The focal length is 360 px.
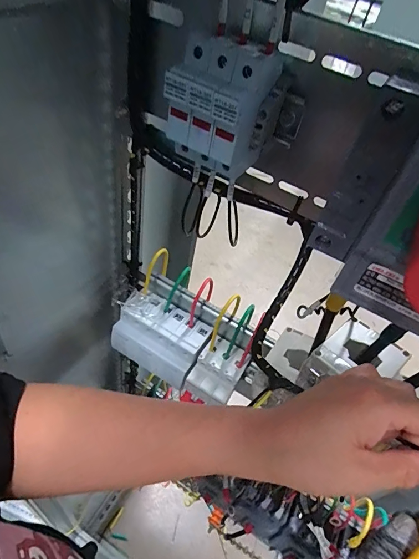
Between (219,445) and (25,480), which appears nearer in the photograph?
(219,445)

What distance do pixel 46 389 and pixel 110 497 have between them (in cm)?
106.8

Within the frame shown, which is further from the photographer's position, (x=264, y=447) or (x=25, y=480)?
(x=25, y=480)

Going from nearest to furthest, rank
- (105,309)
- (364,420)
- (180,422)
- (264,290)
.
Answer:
1. (364,420)
2. (180,422)
3. (105,309)
4. (264,290)

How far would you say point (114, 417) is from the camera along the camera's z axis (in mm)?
264

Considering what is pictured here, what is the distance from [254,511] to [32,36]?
2.188 ft

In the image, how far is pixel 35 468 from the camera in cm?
26.0

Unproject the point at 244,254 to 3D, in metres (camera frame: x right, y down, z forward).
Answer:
(0.188, -0.134, 1.944)

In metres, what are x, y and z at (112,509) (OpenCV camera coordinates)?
(-0.306, 0.722, 1.128)

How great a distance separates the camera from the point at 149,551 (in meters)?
1.106

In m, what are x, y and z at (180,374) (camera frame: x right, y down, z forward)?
(-0.034, 0.113, 0.428)

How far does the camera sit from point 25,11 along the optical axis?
0.220 m

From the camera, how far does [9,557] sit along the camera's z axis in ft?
0.613

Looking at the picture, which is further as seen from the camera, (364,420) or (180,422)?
(180,422)

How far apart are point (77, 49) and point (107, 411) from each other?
0.979 feet

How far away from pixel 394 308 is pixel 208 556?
1.206 metres

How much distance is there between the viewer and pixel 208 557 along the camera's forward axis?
3.572 feet

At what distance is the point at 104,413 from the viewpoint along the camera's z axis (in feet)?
0.875

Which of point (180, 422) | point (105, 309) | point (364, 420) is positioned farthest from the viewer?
point (105, 309)

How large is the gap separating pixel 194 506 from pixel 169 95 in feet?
4.101

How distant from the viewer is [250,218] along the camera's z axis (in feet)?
6.199

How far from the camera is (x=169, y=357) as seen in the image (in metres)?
0.431

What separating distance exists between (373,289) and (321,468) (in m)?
0.115
